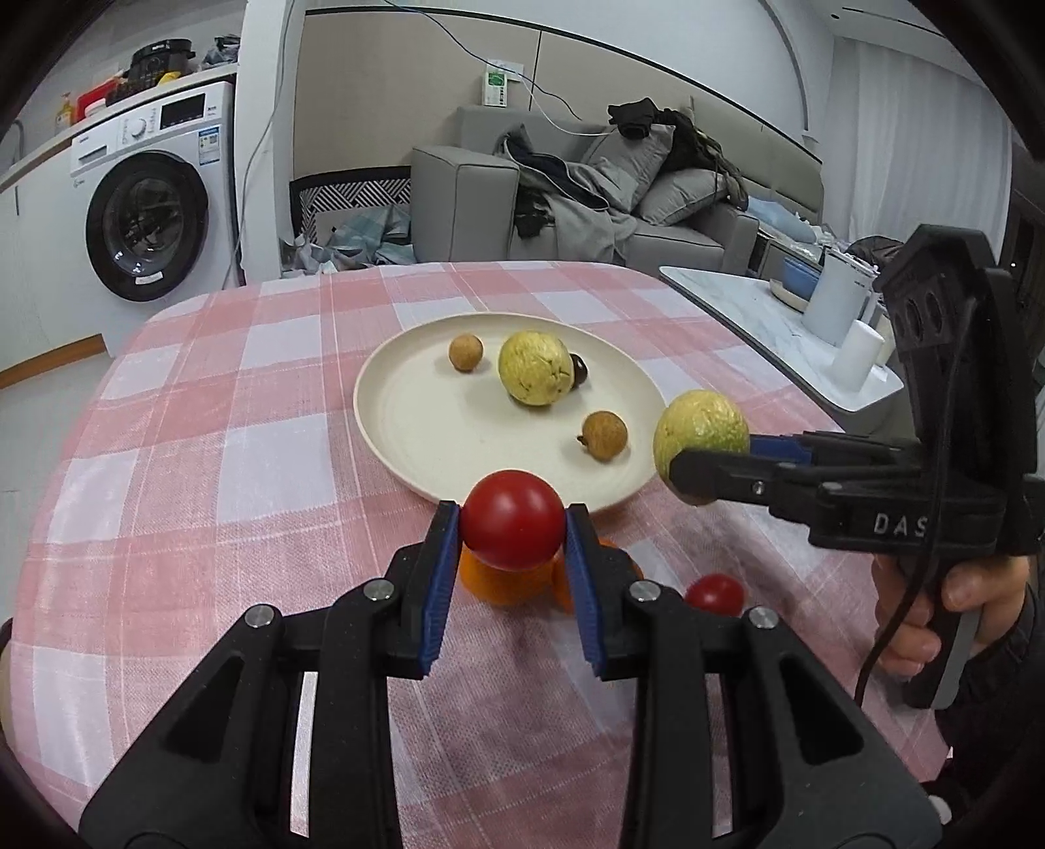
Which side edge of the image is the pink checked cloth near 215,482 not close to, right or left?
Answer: right
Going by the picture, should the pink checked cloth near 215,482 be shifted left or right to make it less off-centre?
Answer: right
